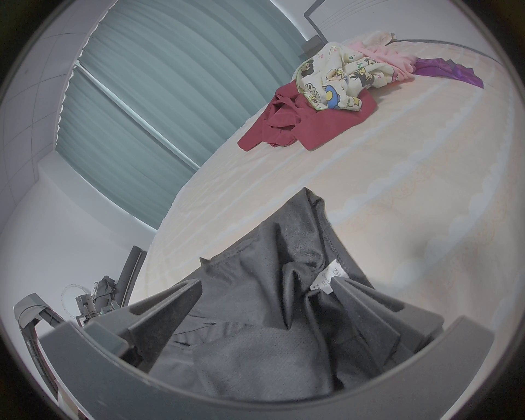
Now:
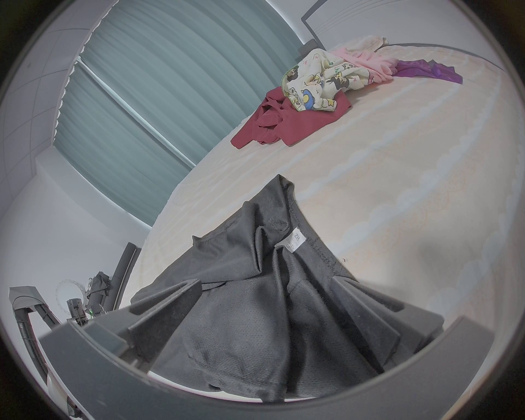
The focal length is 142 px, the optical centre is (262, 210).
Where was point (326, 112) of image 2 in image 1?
[351, 112]
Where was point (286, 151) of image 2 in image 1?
[306, 156]
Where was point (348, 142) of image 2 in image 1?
[384, 149]
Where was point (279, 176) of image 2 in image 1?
[305, 190]
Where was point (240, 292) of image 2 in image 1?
[267, 338]
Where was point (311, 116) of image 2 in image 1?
[334, 116]
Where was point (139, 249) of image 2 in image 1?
[144, 253]
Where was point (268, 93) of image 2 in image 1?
[278, 90]
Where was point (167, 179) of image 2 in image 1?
[171, 182]
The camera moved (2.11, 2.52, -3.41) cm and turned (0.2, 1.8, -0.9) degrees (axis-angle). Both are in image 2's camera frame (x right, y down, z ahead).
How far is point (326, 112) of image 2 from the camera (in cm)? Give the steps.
Match in image 1: (351, 112)
Lens distortion: too large to triangulate
Depth by eye ~ 21.1 cm
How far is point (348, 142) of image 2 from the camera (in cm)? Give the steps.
Match in image 1: (384, 149)
Lens distortion: too large to triangulate
Depth by eye ~ 16.2 cm
